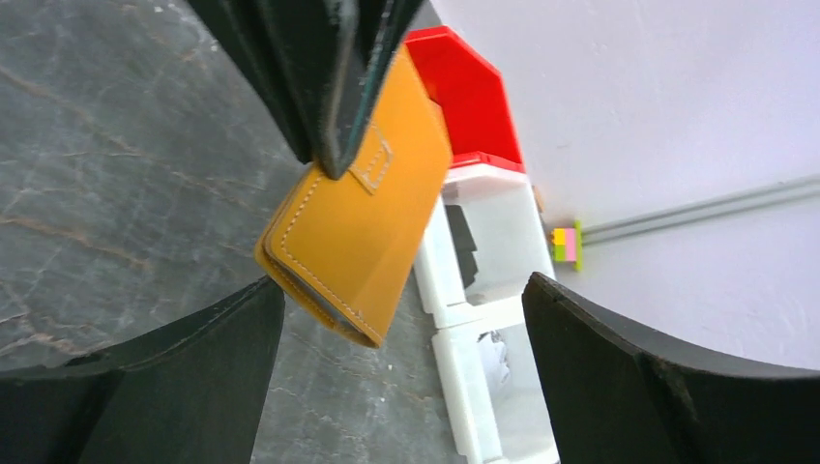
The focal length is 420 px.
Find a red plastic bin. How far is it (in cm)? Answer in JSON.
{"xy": [462, 81], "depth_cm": 45.0}
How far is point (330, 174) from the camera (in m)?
0.137
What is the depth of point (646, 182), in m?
0.731
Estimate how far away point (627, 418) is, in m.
0.078
